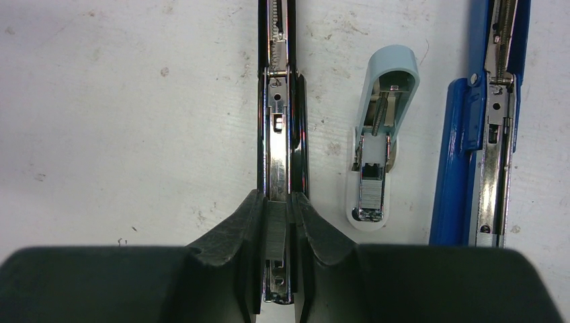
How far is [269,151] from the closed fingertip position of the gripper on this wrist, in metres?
0.033

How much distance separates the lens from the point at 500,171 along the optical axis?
15.9cm

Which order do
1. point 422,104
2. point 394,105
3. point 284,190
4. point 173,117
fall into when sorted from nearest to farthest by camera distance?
point 394,105 < point 284,190 < point 422,104 < point 173,117

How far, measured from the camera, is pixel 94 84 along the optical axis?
0.220 meters

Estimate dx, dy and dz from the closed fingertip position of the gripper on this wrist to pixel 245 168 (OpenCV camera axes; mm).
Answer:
(-23, -13, 55)

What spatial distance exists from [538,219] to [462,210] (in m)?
0.053

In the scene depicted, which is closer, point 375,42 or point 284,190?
point 284,190

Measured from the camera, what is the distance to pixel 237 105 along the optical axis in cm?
20.6

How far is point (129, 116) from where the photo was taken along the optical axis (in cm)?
21.6

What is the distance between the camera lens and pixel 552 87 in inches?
7.19

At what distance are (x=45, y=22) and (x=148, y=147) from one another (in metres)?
0.134

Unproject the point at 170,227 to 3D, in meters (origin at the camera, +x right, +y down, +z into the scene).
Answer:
(-0.081, 0.047, 0.209)

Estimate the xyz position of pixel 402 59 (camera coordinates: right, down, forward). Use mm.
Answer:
(52, -44, 127)

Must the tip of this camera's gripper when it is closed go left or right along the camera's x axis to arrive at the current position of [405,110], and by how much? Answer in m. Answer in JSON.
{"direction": "right", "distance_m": 0.065}

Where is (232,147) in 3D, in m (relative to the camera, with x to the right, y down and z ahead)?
(-0.035, -0.009, 0.206)

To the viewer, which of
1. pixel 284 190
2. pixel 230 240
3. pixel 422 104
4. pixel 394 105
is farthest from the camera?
pixel 422 104

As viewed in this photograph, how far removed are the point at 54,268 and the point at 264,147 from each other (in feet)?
0.466

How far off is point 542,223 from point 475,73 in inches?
4.08

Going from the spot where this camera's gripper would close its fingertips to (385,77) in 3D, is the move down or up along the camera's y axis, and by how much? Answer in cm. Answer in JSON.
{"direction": "up", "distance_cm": 5.6}

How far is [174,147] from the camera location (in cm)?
21.1

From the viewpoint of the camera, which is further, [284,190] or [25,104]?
[25,104]

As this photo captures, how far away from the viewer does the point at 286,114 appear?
0.567 feet

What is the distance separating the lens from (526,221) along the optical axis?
181mm

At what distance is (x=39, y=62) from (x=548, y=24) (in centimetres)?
36.3

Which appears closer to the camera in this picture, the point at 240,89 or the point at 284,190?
the point at 284,190

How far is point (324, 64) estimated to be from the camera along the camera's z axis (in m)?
0.200

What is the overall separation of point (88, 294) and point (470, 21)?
23.1 centimetres
